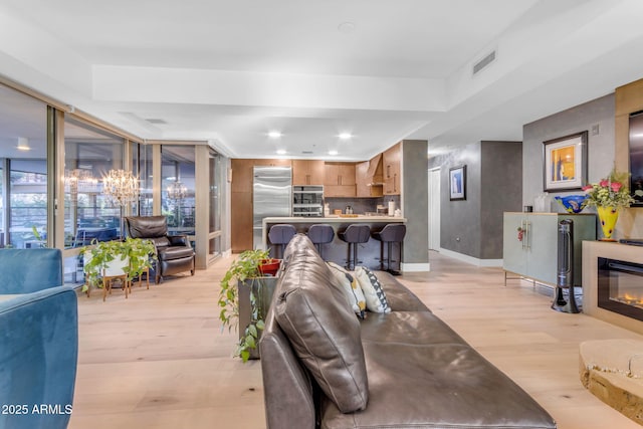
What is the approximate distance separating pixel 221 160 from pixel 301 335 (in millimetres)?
6683

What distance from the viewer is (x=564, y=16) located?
7.07 feet

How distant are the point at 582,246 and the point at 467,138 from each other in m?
2.82

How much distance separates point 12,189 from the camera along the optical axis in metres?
3.19

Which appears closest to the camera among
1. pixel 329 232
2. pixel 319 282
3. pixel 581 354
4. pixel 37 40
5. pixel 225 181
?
pixel 319 282

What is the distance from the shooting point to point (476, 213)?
6.02 m

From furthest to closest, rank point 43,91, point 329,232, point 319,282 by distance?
point 329,232 → point 43,91 → point 319,282

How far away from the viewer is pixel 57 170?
375 cm

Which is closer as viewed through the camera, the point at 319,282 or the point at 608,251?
the point at 319,282

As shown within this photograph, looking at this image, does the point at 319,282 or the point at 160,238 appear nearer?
the point at 319,282

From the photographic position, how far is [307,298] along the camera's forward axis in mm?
1072

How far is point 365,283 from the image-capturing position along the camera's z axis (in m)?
2.14

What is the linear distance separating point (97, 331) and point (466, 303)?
3897 mm

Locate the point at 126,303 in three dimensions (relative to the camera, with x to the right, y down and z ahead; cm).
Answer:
(-233, 106, 370)

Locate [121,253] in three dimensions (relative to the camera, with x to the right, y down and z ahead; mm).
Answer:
(-2530, 495, 3926)

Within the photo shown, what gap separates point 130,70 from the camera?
11.1ft

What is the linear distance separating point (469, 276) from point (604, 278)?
1983 mm

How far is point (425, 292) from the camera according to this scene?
416 centimetres

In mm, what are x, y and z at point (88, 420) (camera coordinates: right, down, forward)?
(-1266, 1121, 1693)

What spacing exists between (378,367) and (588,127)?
13.7ft

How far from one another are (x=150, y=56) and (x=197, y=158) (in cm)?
269

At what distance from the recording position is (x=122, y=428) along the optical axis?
1634 mm

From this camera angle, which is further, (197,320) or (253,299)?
(197,320)
